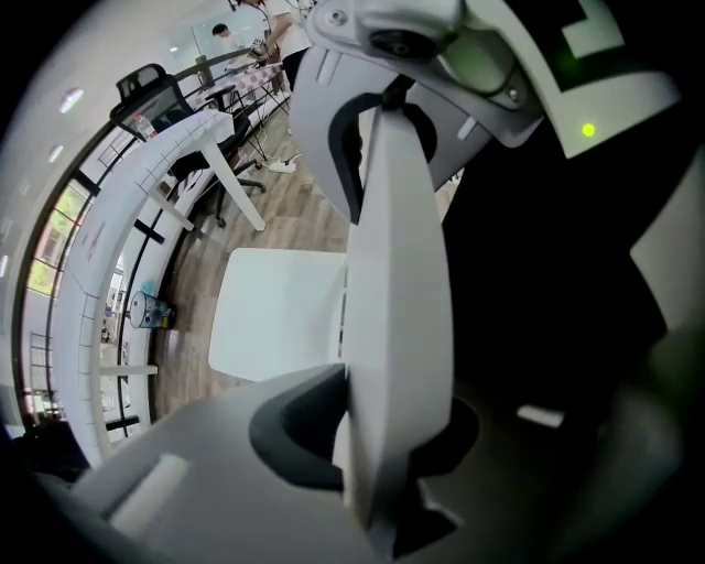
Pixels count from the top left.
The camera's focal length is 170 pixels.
1. Which has the larger distance to the camera, the spot at pixel x=266, y=204 or the spot at pixel x=240, y=373?
A: the spot at pixel x=266, y=204 B: the spot at pixel x=240, y=373
A
2. depth of the spot at pixel x=452, y=187
A: 1.181 m B: 0.273 m C: 0.131 m D: 0.568 m
A
3. Estimate the camera's range to the spot at pixel x=273, y=199.
A: 1.043 m B: 1.632 m
A
